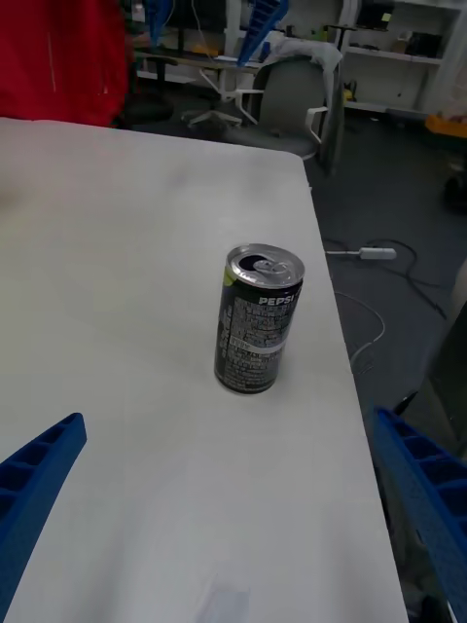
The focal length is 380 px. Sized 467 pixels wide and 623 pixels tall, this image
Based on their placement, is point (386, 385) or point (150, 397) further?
point (386, 385)

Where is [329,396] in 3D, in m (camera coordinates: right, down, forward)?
(0.077, 0.066, 0.302)

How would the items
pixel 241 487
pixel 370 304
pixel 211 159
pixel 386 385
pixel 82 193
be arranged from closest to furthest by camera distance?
pixel 241 487, pixel 82 193, pixel 211 159, pixel 386 385, pixel 370 304

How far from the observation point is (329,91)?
2.237 meters

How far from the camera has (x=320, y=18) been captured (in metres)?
4.652

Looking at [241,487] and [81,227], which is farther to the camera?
[81,227]

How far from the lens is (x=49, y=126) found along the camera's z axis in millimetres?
807

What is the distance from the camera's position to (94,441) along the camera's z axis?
9.83 inches

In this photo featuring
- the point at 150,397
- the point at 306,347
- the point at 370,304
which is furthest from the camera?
the point at 370,304

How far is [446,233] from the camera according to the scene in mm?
2552

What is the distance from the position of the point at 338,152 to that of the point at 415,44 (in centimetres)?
384.5

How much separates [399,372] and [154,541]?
1477 mm

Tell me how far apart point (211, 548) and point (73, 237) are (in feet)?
1.245

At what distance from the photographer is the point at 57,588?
18.5 cm

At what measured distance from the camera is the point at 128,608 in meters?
0.182

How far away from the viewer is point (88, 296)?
0.371 m

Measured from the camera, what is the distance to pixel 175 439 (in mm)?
257

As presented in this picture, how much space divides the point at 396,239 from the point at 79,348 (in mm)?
2442

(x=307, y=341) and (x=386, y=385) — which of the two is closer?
(x=307, y=341)

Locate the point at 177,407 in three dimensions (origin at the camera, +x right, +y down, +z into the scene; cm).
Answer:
(-4.0, 6.8, 27.9)

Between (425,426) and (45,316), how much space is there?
1.313 feet

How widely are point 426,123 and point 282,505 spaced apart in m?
5.636

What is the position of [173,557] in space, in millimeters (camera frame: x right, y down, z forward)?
(-31, 129, 201)
